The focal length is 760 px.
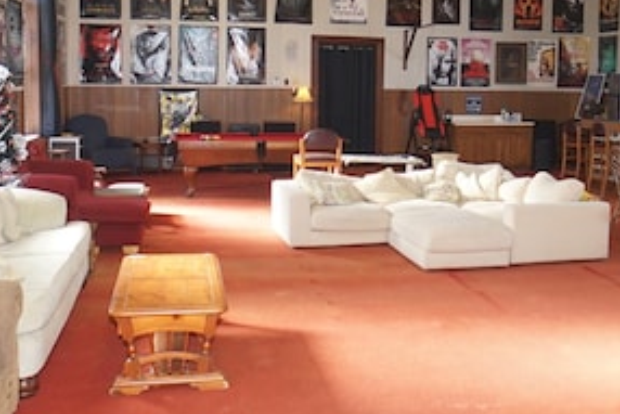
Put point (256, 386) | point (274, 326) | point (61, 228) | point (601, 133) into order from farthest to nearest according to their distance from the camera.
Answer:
point (601, 133) > point (61, 228) > point (274, 326) > point (256, 386)

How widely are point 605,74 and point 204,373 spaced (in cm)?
1089

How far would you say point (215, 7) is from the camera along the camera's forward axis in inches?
513

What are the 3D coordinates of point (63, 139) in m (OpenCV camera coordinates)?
(-3.24, -0.91, 10.23)

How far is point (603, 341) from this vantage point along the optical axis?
15.9 ft

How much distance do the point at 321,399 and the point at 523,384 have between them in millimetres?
1118

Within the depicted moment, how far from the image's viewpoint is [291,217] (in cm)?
737

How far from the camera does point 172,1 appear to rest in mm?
12927

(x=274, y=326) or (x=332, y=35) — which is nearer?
(x=274, y=326)

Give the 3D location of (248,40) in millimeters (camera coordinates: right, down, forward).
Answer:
(-1068, -2943, 13183)

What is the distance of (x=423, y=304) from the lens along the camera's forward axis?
5.61 metres

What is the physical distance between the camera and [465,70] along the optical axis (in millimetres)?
13927

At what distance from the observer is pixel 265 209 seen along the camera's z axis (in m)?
9.63

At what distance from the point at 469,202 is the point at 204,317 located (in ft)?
13.5

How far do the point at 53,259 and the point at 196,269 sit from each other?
0.99 m

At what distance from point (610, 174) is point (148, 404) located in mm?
9334

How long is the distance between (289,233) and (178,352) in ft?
10.6

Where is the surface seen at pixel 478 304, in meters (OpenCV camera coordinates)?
(1.26, 0.72, 5.61)

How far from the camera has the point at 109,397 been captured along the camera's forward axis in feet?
13.5

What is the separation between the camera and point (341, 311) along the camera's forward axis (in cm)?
548

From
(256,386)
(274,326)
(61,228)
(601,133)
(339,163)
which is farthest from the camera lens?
(601,133)

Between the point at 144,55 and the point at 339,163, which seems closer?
the point at 339,163

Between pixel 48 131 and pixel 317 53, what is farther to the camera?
pixel 317 53
